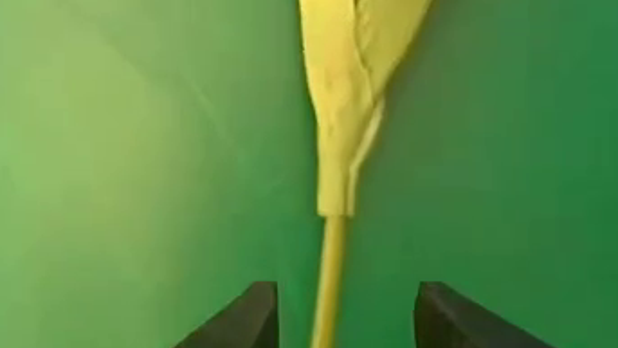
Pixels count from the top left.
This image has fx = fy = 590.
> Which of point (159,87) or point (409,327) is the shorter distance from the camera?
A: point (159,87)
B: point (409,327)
B
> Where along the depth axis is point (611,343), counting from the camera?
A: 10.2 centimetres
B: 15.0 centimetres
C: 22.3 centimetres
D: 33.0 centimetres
B
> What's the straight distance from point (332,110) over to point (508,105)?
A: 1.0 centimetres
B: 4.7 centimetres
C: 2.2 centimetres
B
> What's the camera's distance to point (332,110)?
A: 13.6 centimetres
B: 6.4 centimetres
A
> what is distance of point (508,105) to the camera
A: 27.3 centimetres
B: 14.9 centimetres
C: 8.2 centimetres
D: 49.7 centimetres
B
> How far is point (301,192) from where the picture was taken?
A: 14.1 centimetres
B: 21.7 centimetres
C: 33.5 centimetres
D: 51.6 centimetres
A
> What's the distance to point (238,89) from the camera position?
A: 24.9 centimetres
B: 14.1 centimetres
B
